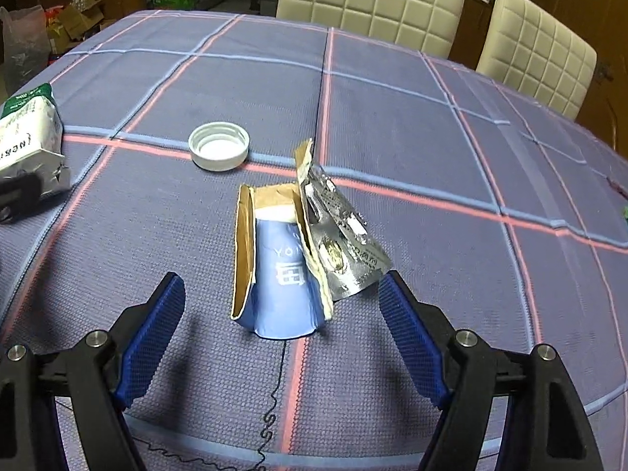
1. If you kept only the pixel columns with index below width / 2, would the white bottle cap at x=217, y=145 still be visible?
(A) yes
(B) no
A
2. Would tapping the white bottle cap at x=217, y=145 from the right move it closer to the middle of the image?
(A) yes
(B) no
B
